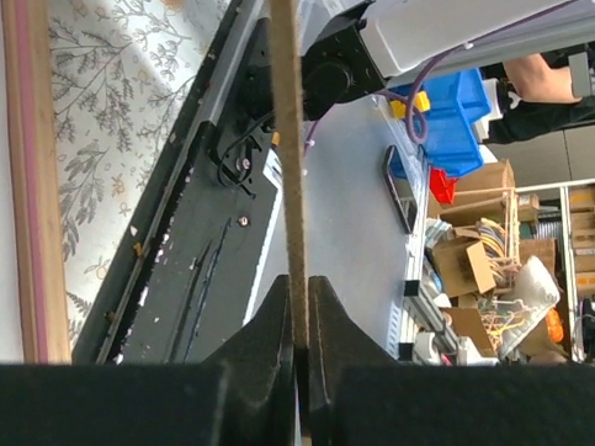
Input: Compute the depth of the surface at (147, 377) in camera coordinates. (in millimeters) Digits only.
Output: 34
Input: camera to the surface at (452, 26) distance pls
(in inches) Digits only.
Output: 16.3
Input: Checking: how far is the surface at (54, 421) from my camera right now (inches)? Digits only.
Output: 1.3
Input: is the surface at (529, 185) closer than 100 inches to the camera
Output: no
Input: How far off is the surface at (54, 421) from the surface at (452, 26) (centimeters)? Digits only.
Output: 43.9
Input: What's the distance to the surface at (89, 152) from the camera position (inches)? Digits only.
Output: 14.6
